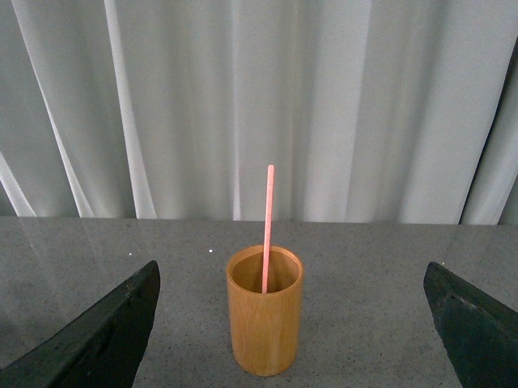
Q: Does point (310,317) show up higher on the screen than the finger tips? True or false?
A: False
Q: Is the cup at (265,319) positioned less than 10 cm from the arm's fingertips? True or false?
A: False
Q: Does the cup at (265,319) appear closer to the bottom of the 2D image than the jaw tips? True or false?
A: True
